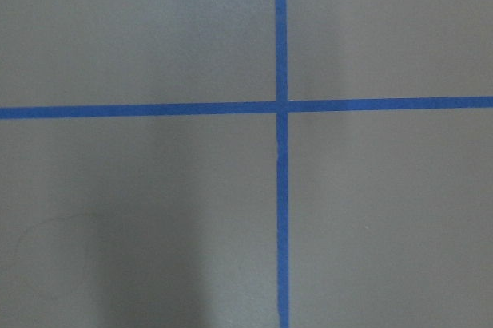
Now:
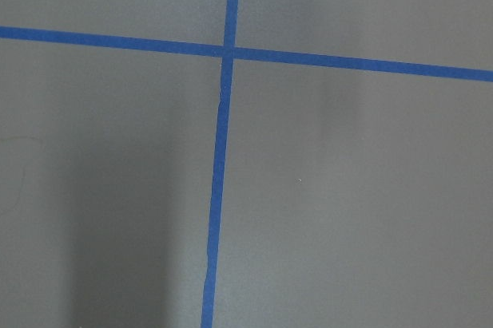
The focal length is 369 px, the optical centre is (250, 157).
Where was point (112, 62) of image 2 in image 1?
[168, 128]
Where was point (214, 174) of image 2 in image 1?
[279, 229]
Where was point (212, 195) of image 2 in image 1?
[279, 251]
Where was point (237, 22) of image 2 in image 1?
[288, 76]
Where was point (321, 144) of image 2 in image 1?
[383, 189]
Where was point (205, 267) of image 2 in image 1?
[279, 324]
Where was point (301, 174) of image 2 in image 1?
[366, 221]
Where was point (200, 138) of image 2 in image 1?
[261, 195]
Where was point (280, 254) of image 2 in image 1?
[353, 304]
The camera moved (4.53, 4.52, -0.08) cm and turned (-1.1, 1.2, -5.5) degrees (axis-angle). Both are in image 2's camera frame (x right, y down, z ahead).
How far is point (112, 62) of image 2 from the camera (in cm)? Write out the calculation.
In image 1: (168, 128)
Lens distortion: small
With the camera's turn undone = (168, 128) rotated by (1.1, -1.2, 5.5) degrees = (163, 113)
Parallax in x = 163 - 112 = 51 px
Pixels from centre = 163 - 250 = -87 px
Depth = (focal length × move right - pixels from centre × move ahead) / parallax = (369 × 4.53 - (-87) × (-0.08)) / 51 = (1671.57 - 6.96) / 51 = 1664.61 / 51 = 32.6 cm
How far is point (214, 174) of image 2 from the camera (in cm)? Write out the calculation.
In image 1: (279, 229)
Lens distortion: small
With the camera's turn undone = (279, 229) rotated by (1.1, -1.2, 5.5) degrees = (264, 224)
Parallax in x = 264 - 214 = 50 px
Pixels from centre = 264 - 250 = 14 px
Depth = (focal length × move right - pixels from centre × move ahead) / parallax = (369 × 4.53 - 14 × (-0.08)) / 50 = (1671.57 - (-1.12)) / 50 = 1672.69 / 50 = 33.5 cm
